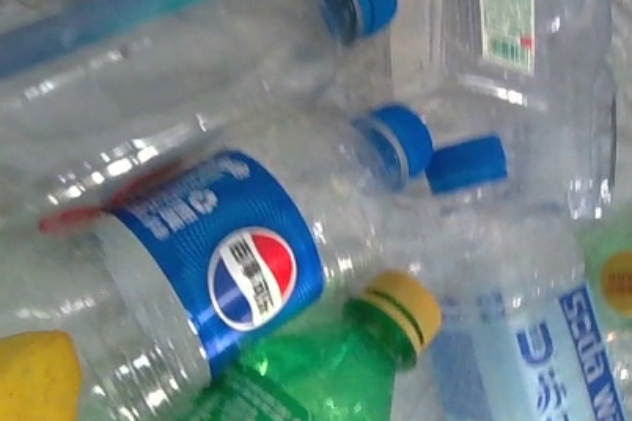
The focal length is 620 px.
1. Which side of centre, left or right, is the only one the blue cap at x=470, y=162 is present in? Answer in JSON.
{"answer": "right"}
2. Should the camera pan right to bring the blue cap at x=470, y=162 to the centre of the shot? Answer in JSON.
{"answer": "yes"}
